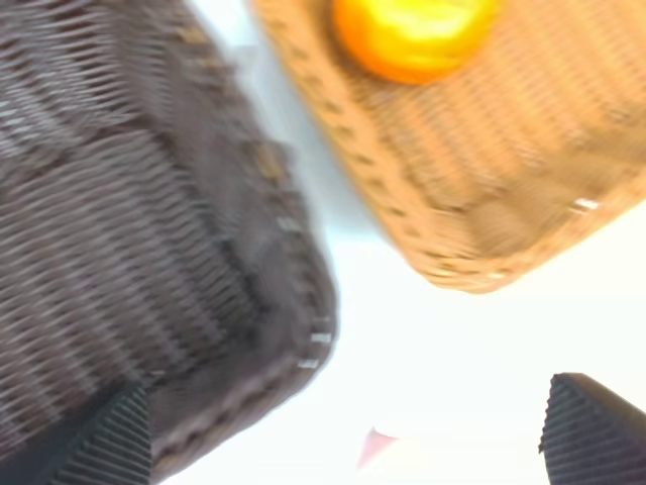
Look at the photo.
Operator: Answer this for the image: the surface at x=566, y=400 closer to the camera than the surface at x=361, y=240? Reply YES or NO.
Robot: YES
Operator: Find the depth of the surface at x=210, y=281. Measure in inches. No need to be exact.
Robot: 12 in
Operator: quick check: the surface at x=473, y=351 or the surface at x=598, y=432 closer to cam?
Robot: The surface at x=598, y=432
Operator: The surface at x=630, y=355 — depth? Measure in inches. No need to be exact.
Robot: 12 in
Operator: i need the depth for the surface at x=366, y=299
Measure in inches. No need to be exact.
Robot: 12 in
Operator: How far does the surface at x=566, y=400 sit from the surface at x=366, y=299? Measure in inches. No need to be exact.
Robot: 7 in
